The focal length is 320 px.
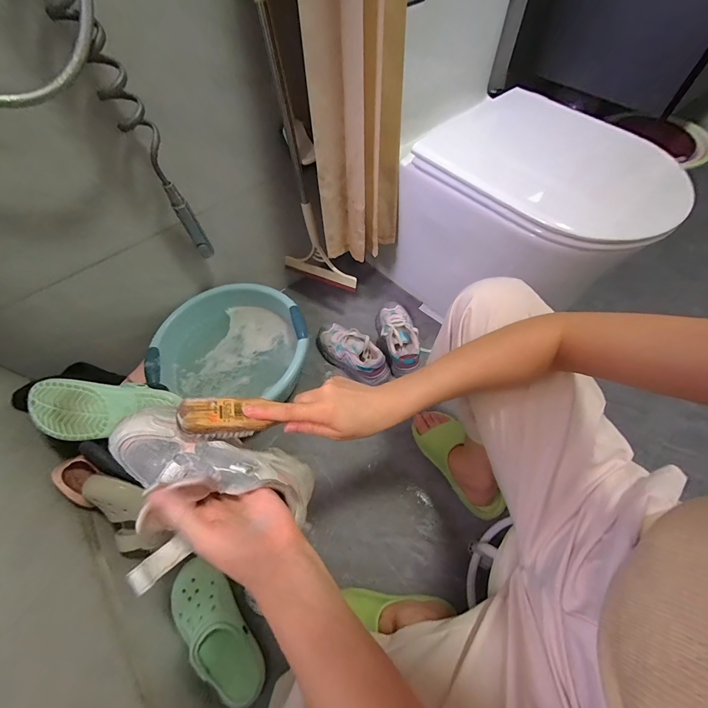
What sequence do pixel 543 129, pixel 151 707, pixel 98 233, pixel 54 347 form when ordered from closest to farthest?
pixel 151 707
pixel 98 233
pixel 54 347
pixel 543 129

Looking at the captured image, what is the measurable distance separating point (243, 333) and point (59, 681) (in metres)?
0.645

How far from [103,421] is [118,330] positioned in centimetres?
30.0

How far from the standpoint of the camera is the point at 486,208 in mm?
593

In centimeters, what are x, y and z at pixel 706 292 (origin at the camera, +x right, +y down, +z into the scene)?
(111.9, -19.6, 101.5)

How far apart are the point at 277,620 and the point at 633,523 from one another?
37.5cm

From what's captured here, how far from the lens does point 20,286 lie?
596mm

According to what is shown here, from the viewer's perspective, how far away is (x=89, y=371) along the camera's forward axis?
76.3 centimetres

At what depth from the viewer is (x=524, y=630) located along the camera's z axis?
15.15 inches

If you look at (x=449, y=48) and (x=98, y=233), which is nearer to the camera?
(x=98, y=233)

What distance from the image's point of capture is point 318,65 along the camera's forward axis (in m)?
0.534

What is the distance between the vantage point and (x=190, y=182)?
30.64 inches

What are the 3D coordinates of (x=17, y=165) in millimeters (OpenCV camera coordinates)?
(-504, -282, 479)

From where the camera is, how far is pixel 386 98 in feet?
1.901

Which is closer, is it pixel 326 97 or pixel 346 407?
pixel 346 407

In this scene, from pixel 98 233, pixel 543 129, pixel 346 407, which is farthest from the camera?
pixel 543 129

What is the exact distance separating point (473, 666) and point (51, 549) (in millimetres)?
614

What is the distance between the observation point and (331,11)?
1.592ft

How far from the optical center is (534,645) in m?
0.374

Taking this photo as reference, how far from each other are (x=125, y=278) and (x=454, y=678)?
0.885 metres

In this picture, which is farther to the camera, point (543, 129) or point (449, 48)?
point (449, 48)

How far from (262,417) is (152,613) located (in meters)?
0.538

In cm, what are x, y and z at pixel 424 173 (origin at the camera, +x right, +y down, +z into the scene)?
(14.5, -37.4, 66.3)
